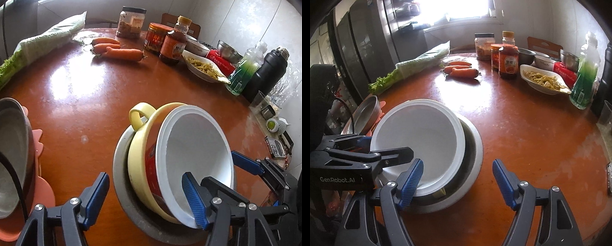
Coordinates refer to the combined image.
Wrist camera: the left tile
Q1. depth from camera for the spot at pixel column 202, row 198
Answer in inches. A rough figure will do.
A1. 3 in or so.

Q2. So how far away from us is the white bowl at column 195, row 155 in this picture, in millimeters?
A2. The camera is 136 mm from the white bowl at column 195, row 155.

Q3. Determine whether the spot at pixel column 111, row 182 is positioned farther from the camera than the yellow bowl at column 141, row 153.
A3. Yes

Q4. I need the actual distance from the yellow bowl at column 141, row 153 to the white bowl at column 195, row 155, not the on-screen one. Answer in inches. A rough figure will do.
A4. approx 3 in

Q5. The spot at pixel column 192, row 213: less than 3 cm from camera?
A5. No

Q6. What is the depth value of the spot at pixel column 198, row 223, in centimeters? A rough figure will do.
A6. Approximately 6 cm.

